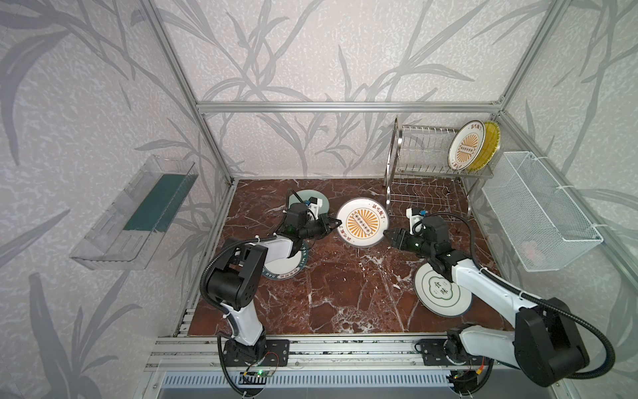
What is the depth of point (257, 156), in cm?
118.5
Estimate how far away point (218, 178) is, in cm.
119.7
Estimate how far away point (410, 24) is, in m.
0.780
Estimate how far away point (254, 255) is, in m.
0.512
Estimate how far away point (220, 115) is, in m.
1.013
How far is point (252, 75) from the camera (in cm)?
89.5
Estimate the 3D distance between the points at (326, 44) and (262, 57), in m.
0.224
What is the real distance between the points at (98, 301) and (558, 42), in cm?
146.1
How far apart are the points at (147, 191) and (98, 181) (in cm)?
15.7
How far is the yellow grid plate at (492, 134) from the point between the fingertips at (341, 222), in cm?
59.1
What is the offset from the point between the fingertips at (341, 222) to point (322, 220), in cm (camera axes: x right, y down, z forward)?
-6.6, -1.4, -8.7
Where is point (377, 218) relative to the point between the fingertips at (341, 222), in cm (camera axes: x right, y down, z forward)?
13.7, -1.4, 0.0
